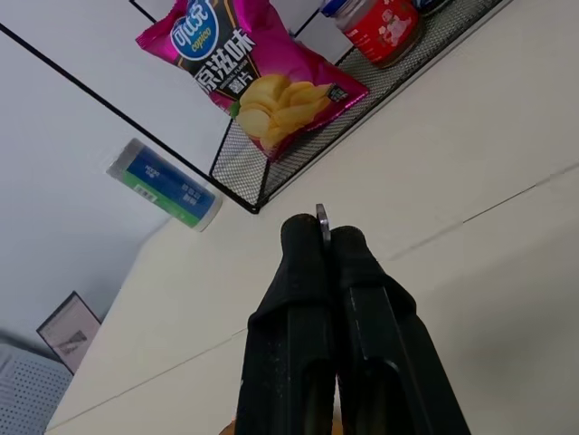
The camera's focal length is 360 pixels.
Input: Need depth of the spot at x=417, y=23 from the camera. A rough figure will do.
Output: 32 centimeters
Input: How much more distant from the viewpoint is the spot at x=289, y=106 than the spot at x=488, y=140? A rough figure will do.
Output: 16 centimeters
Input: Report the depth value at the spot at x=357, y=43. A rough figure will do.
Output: 33 centimeters
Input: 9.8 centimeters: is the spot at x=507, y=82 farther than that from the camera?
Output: yes
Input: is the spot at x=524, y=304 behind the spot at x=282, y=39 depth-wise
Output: no
